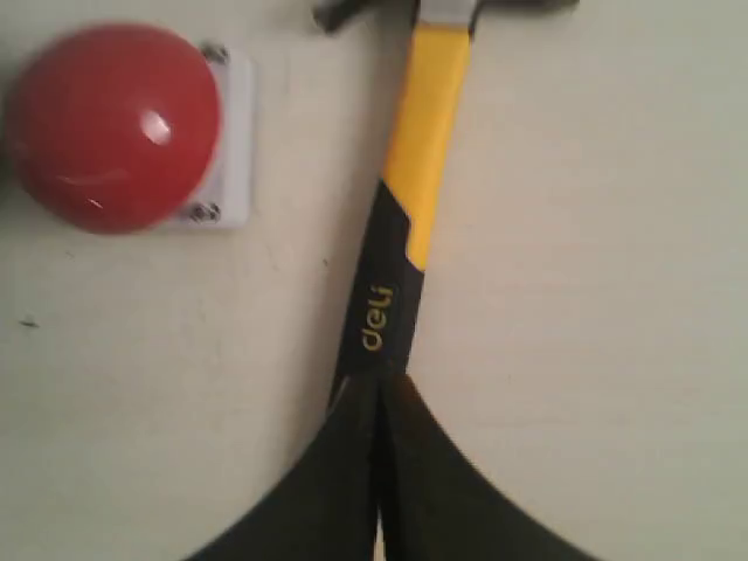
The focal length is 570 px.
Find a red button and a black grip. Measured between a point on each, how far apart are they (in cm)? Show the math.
Red button: pixel (113, 127), depth ≈ 22.7 cm
Black grip: pixel (381, 317), depth ≈ 24.4 cm
Offset in the image plane ≈ 12.9 cm
Depth offset = 24.4 − 22.7 = 1.7 cm
Distance = √(offset in the image plane² + depth offset²) = √(12.9² + 1.7²) = 13.0 cm
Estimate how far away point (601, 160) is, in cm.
25.3
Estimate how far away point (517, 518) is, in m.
0.069
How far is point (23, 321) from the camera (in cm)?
31.2
